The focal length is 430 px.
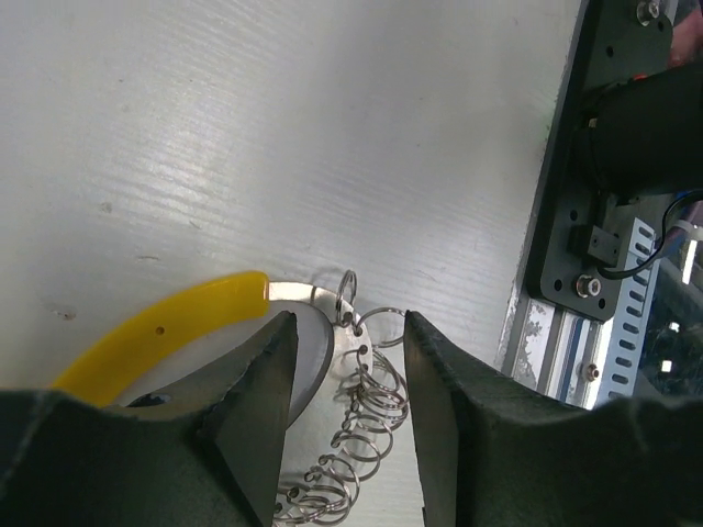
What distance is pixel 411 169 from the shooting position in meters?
0.192

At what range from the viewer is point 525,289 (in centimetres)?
22.8

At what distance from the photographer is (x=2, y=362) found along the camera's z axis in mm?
128

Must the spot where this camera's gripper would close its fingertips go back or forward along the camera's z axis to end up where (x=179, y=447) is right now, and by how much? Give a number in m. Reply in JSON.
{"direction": "back", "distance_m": 0.099}

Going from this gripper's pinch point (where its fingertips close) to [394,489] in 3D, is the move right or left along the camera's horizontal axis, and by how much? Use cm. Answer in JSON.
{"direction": "right", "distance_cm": 1.9}

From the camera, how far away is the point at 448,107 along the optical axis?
20.1cm

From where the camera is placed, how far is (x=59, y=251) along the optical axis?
0.134m

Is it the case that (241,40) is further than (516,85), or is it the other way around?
(516,85)

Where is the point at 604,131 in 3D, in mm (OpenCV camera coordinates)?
(130, -70, 219)

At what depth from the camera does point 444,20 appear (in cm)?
19.8

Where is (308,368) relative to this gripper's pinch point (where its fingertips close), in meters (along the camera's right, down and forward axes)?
(-0.018, 0.022, 0.023)

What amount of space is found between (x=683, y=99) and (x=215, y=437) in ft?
0.764

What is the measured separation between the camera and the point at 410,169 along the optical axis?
0.629ft

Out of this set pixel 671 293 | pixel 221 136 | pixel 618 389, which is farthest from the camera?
pixel 671 293

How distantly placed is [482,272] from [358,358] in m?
0.078

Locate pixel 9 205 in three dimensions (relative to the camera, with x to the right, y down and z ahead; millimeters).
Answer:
(-103, -19, 128)

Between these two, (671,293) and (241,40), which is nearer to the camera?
(241,40)

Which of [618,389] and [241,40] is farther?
[618,389]

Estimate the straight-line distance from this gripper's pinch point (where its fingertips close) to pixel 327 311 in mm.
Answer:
28

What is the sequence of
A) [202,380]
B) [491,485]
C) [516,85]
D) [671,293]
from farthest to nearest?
[671,293] → [516,85] → [202,380] → [491,485]

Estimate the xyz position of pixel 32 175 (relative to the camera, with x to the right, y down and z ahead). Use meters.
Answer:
(-0.098, -0.028, 0.130)

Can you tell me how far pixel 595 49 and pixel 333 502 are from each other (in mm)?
267

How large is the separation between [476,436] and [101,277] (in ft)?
0.420

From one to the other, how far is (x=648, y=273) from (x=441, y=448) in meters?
0.267

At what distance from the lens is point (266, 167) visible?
0.163 meters

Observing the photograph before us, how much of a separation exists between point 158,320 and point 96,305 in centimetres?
2.0

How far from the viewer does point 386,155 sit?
186 millimetres
